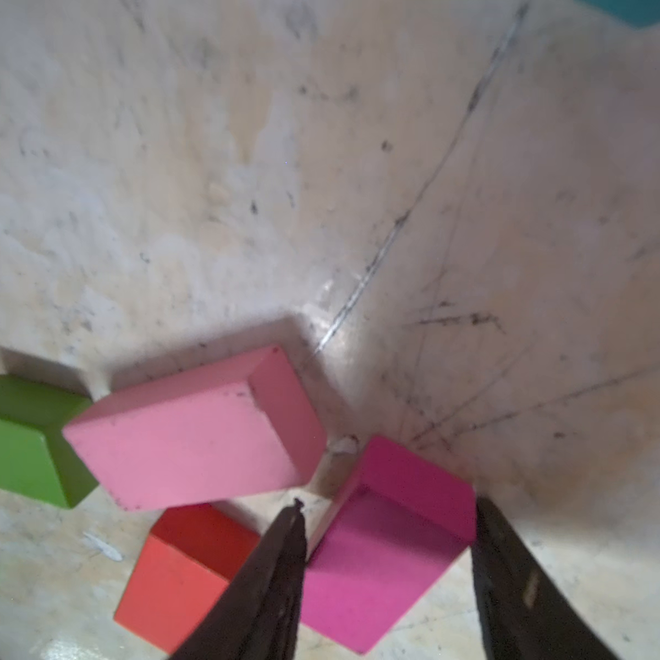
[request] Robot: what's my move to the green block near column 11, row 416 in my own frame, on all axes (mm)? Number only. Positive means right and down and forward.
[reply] [-99, -24, +14]
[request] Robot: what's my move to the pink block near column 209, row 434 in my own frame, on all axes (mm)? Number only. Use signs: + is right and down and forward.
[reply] [-39, -31, +1]
